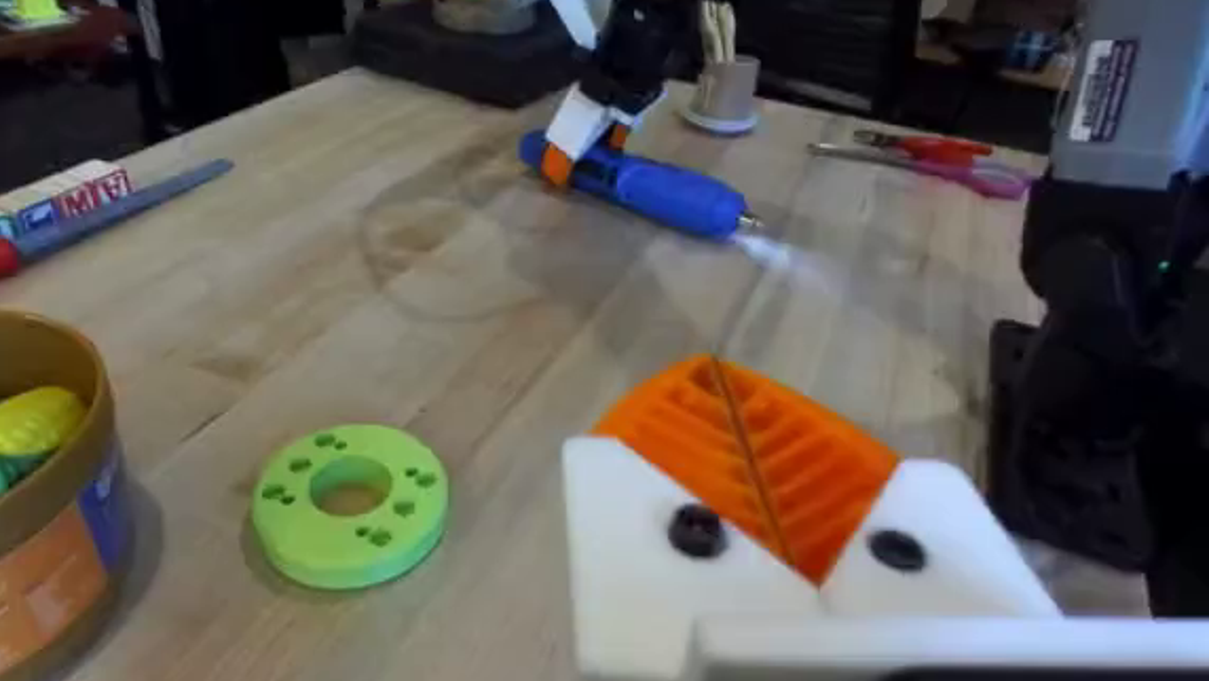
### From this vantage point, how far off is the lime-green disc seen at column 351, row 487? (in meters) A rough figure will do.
That's 0.37 meters.

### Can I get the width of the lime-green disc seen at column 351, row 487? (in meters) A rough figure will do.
roughly 0.09 meters

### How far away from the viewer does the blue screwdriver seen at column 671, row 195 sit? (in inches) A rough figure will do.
The blue screwdriver seen at column 671, row 195 sits about 24 inches away.

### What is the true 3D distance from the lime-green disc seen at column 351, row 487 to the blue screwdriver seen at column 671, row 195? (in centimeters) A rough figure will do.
They're about 36 centimeters apart.

